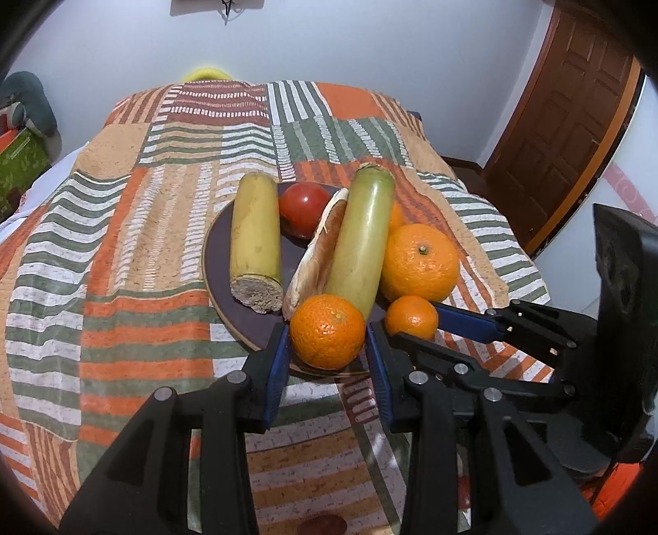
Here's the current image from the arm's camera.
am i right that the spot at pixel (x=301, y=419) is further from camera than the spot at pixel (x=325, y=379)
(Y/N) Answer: N.
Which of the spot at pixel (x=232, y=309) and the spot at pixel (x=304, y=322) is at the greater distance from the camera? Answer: spot at pixel (x=232, y=309)
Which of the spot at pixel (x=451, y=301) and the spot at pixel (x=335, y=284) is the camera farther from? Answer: spot at pixel (x=451, y=301)
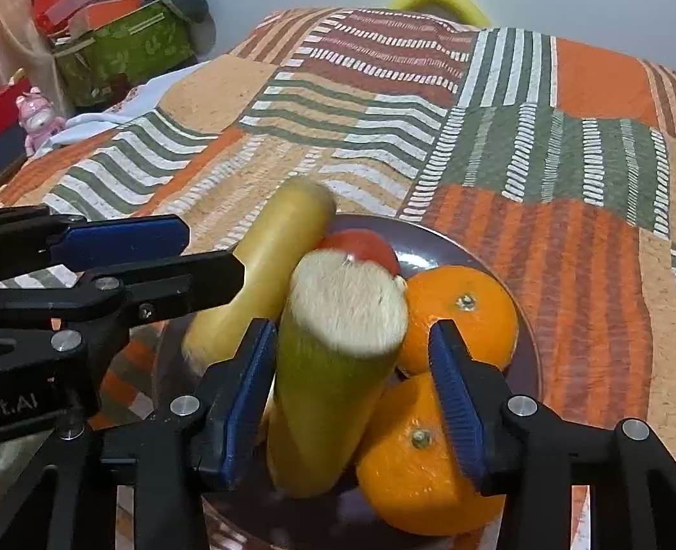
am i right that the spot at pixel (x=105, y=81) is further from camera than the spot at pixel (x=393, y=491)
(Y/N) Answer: Y.
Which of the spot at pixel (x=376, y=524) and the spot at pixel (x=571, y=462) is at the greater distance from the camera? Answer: spot at pixel (x=376, y=524)
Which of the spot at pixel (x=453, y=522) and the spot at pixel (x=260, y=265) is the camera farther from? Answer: spot at pixel (x=260, y=265)
